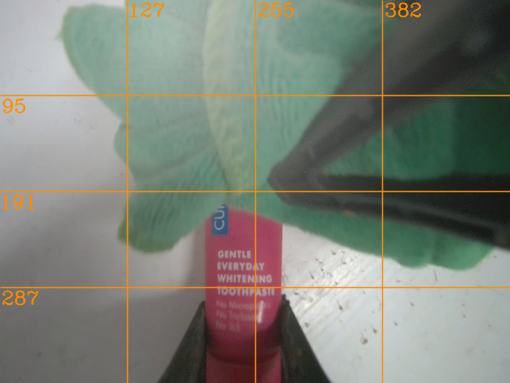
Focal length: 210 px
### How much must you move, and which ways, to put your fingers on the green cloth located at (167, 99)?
Approximately 1.9 centimetres left, 8.2 centimetres up and 0.3 centimetres back.

